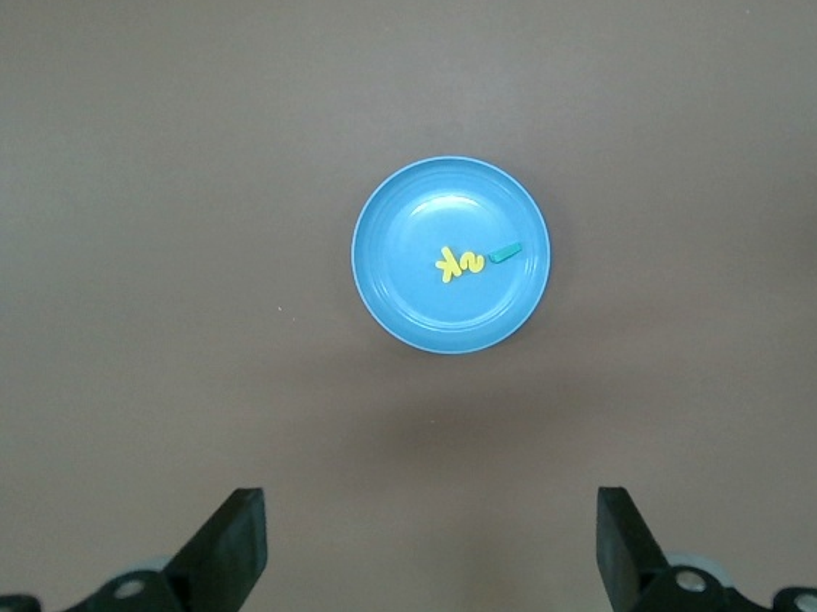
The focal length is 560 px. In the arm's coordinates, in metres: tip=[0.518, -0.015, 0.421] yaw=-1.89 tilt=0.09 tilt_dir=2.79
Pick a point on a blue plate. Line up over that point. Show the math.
Blue plate: pixel (443, 299)
Going straight down, the gripper lands at: (459, 275)
Offset right in the picture ≈ -0.017 m
Offset up in the picture ≈ -0.025 m
Picture right, in the arm's axes = (cos(yaw), sin(yaw)) = (cos(-1.89), sin(-1.89)) = (-0.314, -0.949)
Picture up, in the arm's axes = (-sin(yaw), cos(yaw)) = (0.949, -0.314)
Move = offset right × picture right + offset up × picture up = -0.017 × (-0.314, -0.949) + (-0.025) × (0.949, -0.314) = (-0.018, 0.024) m
Target = tip + move = (0.518, -0.015) + (-0.018, 0.024) = (0.500, 0.009) m
Length of the move = √((-0.018)² + 0.024²) = 0.030 m
Lined up before the move (within 0.02 m)? 0.030 ≥ 0.02, so no
